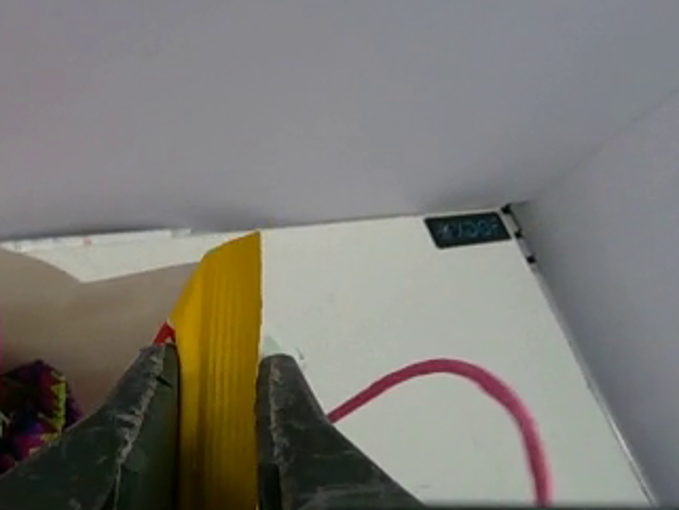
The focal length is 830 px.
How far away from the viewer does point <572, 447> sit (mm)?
about 754 mm
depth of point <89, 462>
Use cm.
about 9.0 cm
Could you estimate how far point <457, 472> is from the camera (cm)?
about 66.8 cm
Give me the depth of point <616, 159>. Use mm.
about 830 mm
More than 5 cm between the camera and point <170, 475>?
yes
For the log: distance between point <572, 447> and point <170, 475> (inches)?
about 27.2 in
